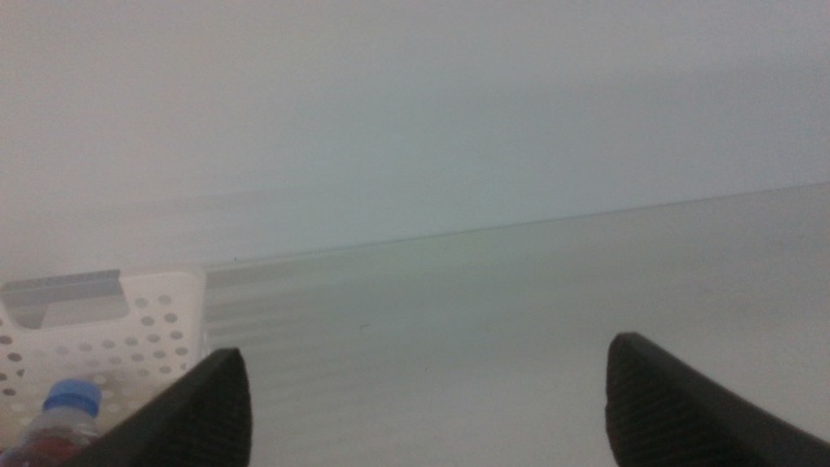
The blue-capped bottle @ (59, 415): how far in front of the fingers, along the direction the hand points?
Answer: 21.4cm
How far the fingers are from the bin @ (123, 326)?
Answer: 35.3cm
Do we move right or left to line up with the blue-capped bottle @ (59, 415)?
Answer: left
